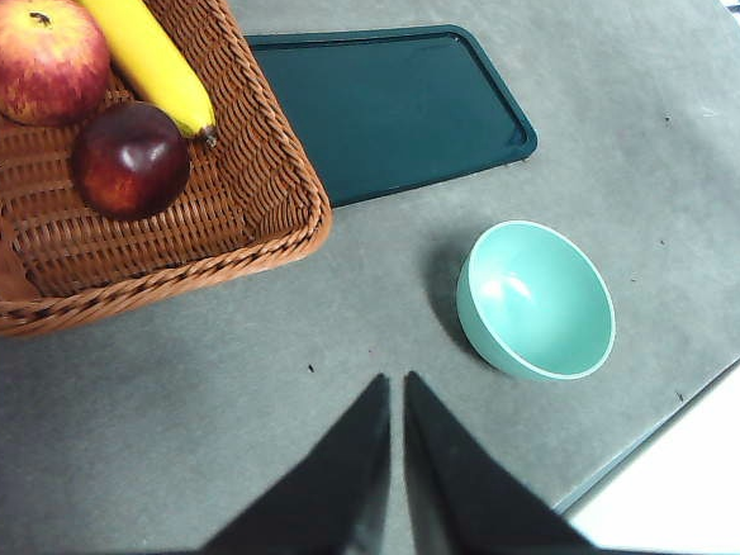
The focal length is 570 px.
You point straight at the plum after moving 145 mm to the left and 10 mm up.
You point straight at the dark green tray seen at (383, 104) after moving 15 mm to the left and 16 mm up.
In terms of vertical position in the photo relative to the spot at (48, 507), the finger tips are further up.
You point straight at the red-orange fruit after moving 191 mm to the left and 60 mm up.
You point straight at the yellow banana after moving 170 mm to the left and 71 mm up.
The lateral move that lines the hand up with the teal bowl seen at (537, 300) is 110 mm to the right.
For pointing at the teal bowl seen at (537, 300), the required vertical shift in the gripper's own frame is down.
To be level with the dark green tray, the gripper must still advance 411 mm.
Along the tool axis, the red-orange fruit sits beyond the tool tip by 223 mm.
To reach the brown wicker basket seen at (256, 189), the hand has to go left.
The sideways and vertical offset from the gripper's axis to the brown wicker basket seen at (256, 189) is 95 mm to the left and 23 mm down.
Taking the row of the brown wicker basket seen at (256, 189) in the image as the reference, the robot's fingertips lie below it.
